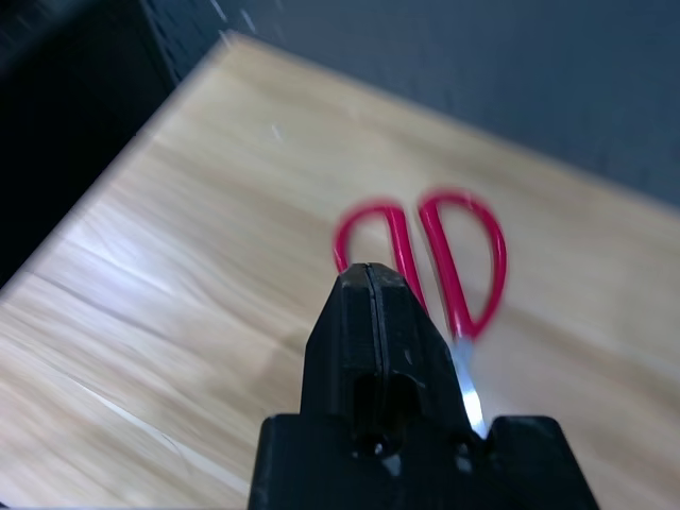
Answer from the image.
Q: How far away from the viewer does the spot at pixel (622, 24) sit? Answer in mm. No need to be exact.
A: Roughly 178 mm
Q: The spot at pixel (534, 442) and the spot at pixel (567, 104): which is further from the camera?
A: The spot at pixel (567, 104)
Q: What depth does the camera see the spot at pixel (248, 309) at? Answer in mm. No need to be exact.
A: Roughly 213 mm
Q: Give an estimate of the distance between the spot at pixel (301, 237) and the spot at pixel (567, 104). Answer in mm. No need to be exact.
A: Roughly 157 mm
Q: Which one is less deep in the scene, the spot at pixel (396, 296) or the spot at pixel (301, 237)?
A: The spot at pixel (396, 296)
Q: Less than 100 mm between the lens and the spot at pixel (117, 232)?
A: No
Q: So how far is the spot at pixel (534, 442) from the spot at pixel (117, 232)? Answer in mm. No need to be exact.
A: Roughly 228 mm
